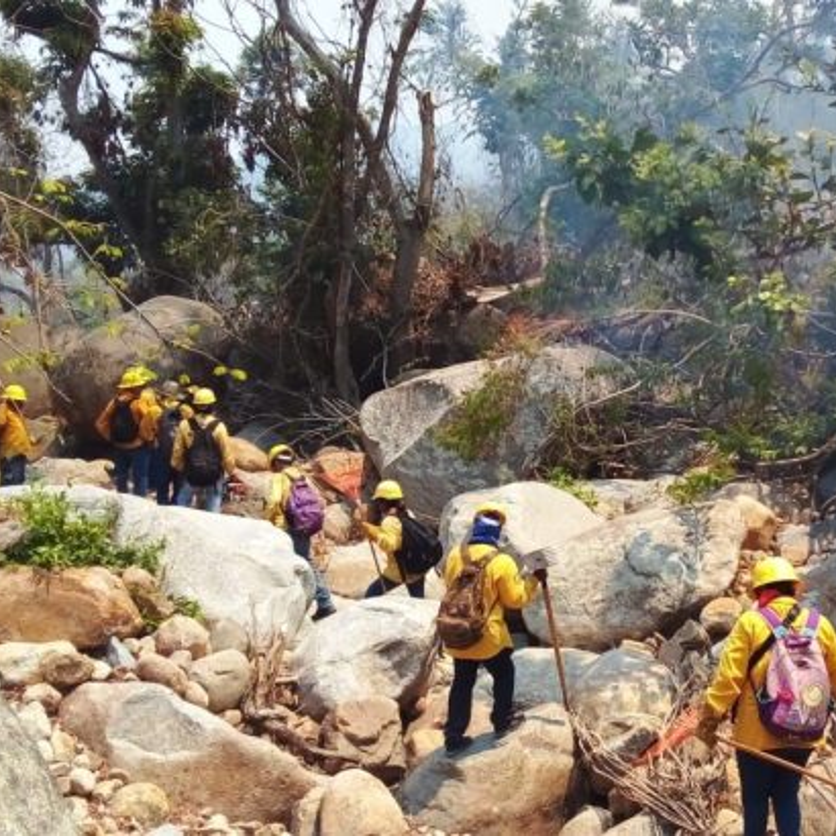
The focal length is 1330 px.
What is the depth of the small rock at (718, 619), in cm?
868.0
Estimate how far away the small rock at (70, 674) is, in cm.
698.4
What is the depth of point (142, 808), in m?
6.117
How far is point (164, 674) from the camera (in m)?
7.305
